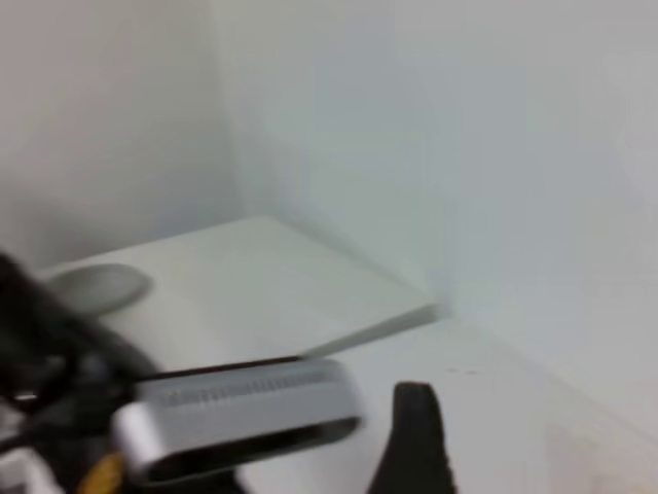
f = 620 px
Query: Guess how far the surface at 439,239 is from the lens. Measure in meters. Return JSON.
Result: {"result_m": 0.709}
Query: For the surface at 364,284 and the surface at 645,355, which is farther from the camera? Return JSON.
Result: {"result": "surface at 364,284"}
Query: What's the depth of the surface at 79,156 in this frame (meters)? Return JSON.
Result: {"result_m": 0.983}
